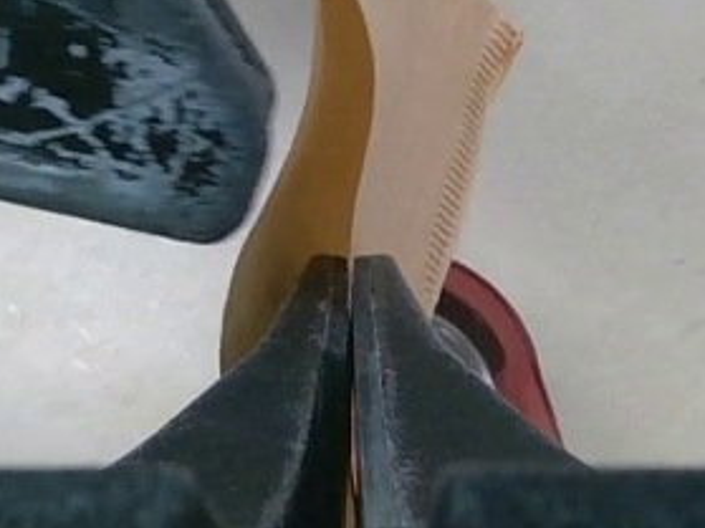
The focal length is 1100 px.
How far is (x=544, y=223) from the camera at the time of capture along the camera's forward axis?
1.313 ft

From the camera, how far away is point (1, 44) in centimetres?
8.0

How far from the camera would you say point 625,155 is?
1.328 feet

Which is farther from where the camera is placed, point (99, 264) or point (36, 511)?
point (99, 264)

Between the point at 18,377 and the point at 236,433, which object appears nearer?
the point at 236,433

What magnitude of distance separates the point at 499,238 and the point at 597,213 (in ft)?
0.123

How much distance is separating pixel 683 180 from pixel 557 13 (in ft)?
0.262

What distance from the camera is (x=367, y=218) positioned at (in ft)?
0.452

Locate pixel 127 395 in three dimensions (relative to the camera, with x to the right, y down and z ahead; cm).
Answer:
(-7.9, 4.5, 39.0)

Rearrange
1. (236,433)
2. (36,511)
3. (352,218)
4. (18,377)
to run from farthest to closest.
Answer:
1. (18,377)
2. (352,218)
3. (236,433)
4. (36,511)

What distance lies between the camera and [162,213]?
0.088 meters

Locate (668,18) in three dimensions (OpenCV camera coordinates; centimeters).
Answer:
(12.2, -9.5, 41.6)

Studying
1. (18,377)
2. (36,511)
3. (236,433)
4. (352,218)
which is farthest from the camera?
(18,377)

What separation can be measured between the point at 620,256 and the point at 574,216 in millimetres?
22

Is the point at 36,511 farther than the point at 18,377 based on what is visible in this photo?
No

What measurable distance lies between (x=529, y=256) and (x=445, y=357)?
29.7 cm

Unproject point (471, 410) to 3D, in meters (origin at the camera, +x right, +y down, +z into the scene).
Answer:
(0.010, 0.012, 0.092)

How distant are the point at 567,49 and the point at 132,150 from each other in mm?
351

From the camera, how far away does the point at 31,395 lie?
0.391 meters

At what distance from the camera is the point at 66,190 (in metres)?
0.086

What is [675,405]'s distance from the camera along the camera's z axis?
1.266ft

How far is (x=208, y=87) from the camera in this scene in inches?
3.29

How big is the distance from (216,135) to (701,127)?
35.3 cm
